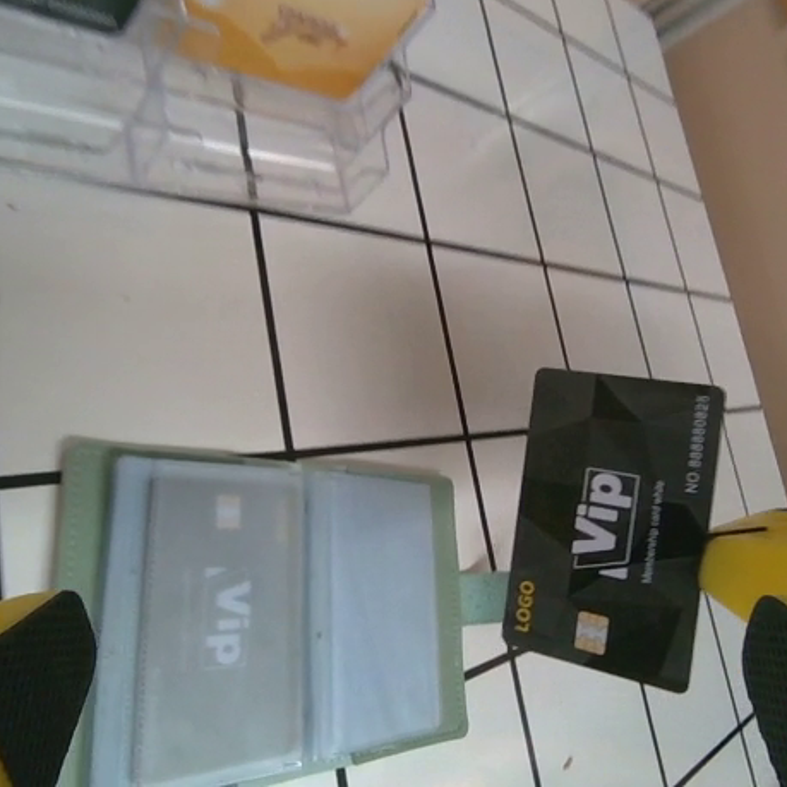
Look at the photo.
- From the wrist camera's view, which side of the black card at 618,547 faces toward the gripper: left or right?
- Left
- If the robot turns its camera a little to the left, does the black card at 618,547 move toward the middle of the view?
- No
